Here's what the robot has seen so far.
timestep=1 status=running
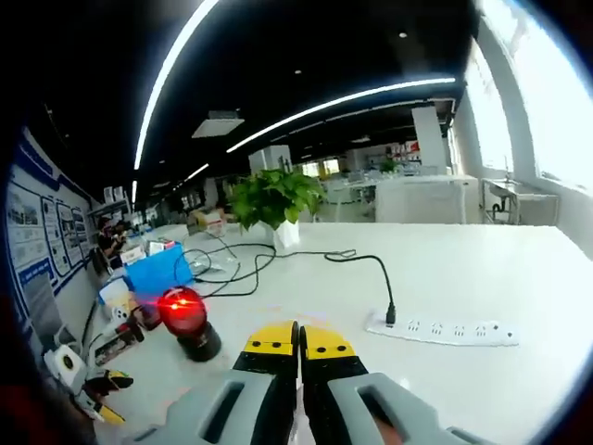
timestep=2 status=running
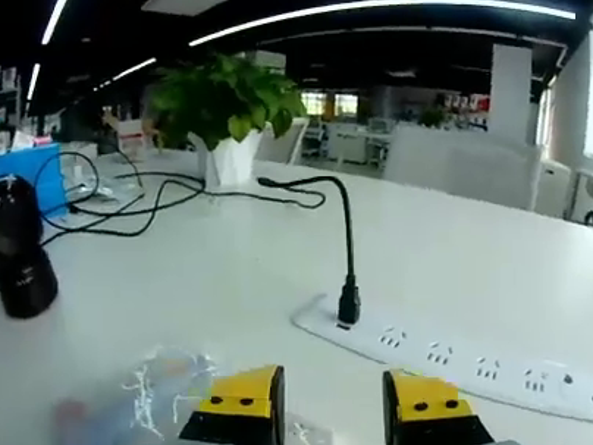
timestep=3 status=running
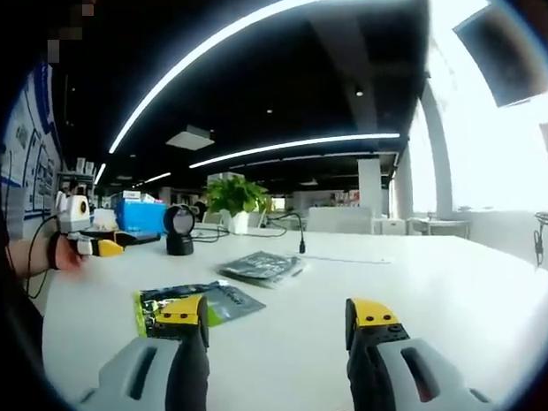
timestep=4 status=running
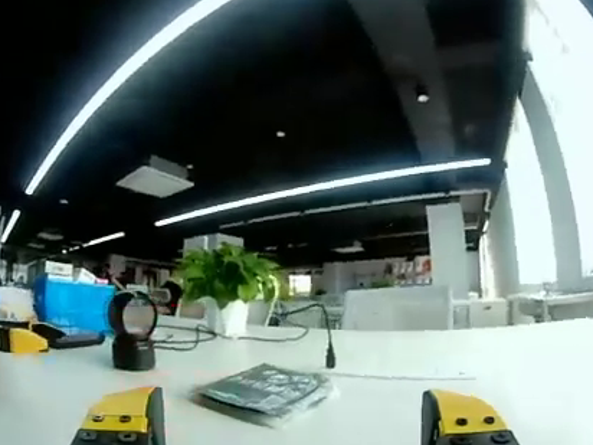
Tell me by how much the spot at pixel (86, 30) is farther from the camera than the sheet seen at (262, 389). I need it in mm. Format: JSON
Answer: {"estimate_mm": 1411}
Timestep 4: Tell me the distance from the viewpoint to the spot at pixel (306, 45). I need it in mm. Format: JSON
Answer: {"estimate_mm": 2243}
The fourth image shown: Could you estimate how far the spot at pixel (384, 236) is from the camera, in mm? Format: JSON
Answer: {"estimate_mm": 5499}
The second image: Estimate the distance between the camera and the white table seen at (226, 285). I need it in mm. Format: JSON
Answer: {"estimate_mm": 317}
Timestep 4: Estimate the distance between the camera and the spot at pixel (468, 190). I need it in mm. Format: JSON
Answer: {"estimate_mm": 4445}
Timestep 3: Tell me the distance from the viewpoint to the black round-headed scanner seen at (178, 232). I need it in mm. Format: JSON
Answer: {"estimate_mm": 448}
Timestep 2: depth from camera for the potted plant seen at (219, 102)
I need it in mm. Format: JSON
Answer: {"estimate_mm": 598}
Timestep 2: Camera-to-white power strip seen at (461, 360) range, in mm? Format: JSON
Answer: {"estimate_mm": 201}
